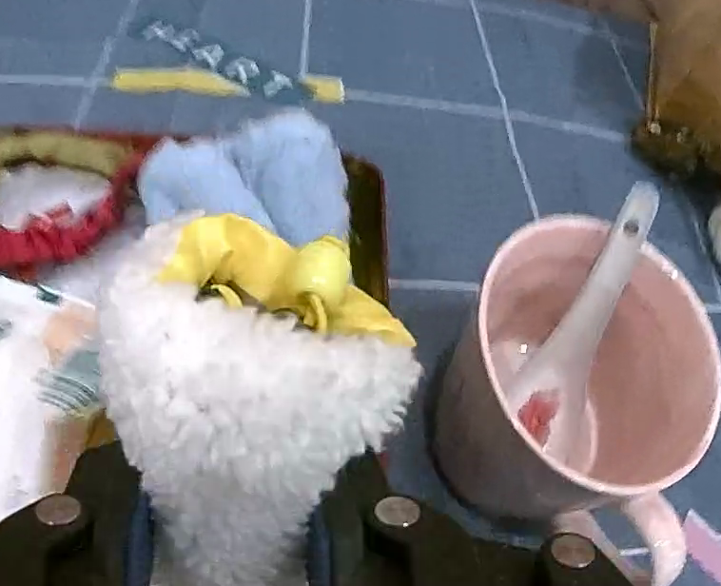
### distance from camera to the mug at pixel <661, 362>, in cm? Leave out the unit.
20.1

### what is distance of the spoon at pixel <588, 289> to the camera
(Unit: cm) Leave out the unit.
20.1

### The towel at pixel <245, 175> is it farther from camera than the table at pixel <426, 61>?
no

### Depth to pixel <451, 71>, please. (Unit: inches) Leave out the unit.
14.0

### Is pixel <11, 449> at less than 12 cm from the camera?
no

